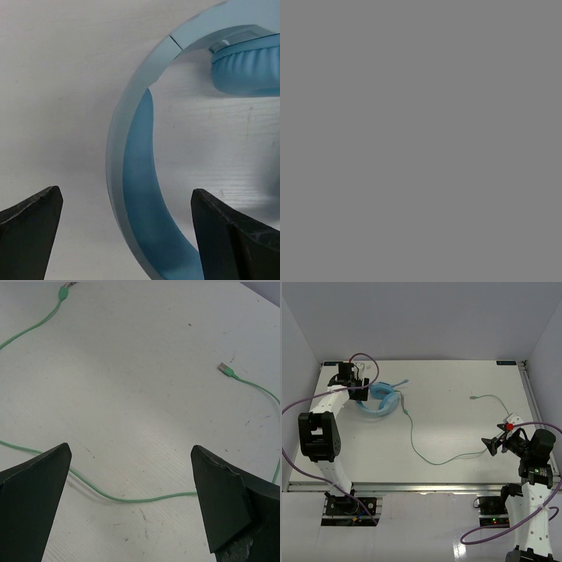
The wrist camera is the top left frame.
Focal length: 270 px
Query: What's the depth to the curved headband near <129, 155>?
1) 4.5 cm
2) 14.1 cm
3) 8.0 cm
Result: 2)
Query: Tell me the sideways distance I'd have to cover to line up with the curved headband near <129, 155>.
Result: right 0.3 cm
